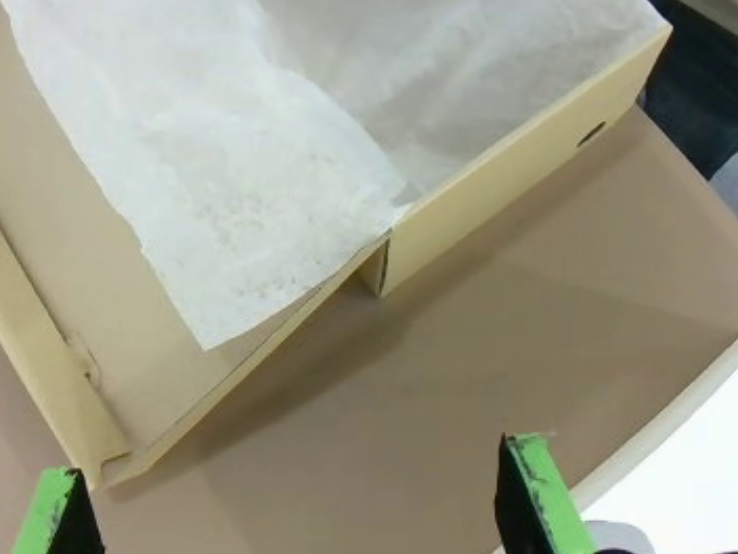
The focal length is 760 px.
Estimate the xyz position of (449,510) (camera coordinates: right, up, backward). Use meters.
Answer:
(0.048, -0.136, -0.427)

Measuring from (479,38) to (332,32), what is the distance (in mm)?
118

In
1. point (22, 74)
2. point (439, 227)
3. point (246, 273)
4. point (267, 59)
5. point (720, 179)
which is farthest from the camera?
point (720, 179)

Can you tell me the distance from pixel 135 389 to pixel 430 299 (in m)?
0.187

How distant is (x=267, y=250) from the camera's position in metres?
0.343

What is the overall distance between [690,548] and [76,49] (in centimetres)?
44.7

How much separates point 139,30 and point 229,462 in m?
0.251

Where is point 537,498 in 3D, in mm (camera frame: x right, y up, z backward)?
(28, -36, -117)

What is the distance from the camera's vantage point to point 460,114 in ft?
1.618

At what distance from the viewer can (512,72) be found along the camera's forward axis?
45.9cm

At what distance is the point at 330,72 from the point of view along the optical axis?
514mm

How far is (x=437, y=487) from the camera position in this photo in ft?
1.415

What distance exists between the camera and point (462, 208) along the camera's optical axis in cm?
40.8

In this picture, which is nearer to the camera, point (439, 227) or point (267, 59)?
point (267, 59)

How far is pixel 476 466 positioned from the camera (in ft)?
1.430

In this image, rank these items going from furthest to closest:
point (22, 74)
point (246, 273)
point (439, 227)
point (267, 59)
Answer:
point (22, 74) > point (439, 227) > point (267, 59) > point (246, 273)

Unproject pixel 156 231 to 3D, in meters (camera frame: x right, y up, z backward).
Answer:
(-0.096, 0.020, -0.333)

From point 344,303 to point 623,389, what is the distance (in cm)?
18.3

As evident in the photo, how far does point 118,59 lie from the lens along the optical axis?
368 mm

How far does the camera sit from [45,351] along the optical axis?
1.400ft

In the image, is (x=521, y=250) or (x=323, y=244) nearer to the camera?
(x=323, y=244)

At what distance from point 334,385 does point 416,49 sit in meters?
0.230
